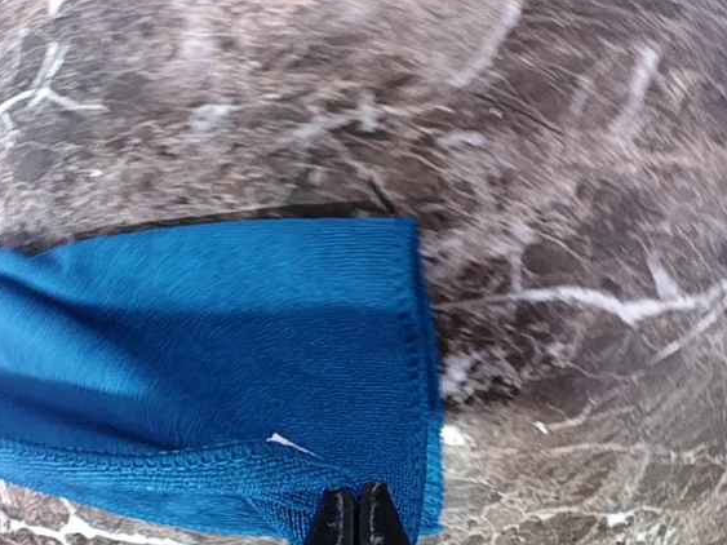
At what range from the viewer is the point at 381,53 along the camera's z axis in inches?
5.34

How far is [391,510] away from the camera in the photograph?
79mm

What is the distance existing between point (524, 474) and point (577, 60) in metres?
0.15

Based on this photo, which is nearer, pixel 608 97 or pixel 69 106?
pixel 608 97

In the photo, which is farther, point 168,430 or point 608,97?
point 168,430

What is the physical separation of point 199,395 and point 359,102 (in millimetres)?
118

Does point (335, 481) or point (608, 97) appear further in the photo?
point (335, 481)

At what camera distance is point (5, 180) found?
0.16 m

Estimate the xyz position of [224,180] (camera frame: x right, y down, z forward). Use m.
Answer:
(-0.048, -0.032, 0.146)

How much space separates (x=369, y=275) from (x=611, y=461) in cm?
11.3

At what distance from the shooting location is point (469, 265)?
13.8cm

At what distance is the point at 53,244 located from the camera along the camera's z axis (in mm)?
159

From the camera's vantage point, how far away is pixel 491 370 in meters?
0.14

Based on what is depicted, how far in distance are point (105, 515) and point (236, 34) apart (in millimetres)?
223

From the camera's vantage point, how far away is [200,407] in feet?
0.49

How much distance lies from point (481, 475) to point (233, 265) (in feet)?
0.38

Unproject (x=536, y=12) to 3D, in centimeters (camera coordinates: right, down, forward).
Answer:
(6.0, -9.0, 12.7)

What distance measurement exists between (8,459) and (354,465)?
0.18 m

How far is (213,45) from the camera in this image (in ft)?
0.47

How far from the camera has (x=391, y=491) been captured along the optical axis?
14.4cm

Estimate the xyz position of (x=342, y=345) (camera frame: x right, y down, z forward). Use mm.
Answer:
(-7, 24, 145)
